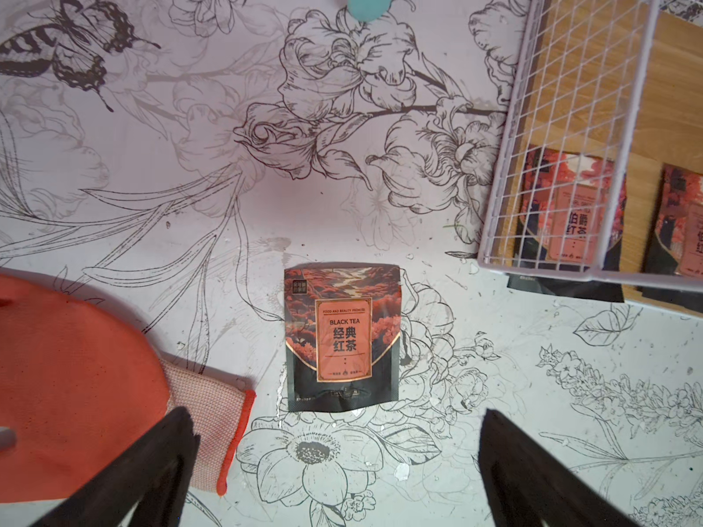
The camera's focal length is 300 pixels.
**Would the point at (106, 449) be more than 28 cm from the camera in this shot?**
No.

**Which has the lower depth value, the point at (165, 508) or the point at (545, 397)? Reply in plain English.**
The point at (165, 508) is the nearer one.

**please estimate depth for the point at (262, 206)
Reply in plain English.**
Maybe 18.6 cm.

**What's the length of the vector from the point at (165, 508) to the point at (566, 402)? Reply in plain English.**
Around 26.4 cm.

